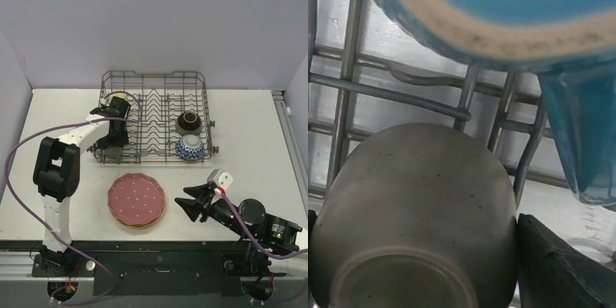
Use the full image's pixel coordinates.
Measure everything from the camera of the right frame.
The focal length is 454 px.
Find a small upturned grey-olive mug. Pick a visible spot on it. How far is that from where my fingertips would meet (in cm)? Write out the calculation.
Where the fingertips would meet: pixel (416, 222), depth: about 14.9 cm
Small upturned grey-olive mug: pixel (409, 238), depth: about 10.9 cm
Forward = object depth - fingertip depth = 10.9 - 14.9 = -4.0 cm
Right of the fingertips: about 0.0 cm
Down from the fingertips: about -0.1 cm
Straight-line distance = sqrt(forward^2 + right^2 + down^2) = sqrt((-4.0)^2 + 0.0^2 + (-0.1)^2) = 4.0 cm
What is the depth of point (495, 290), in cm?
11.7
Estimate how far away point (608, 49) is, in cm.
4.7
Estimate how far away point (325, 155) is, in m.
0.179
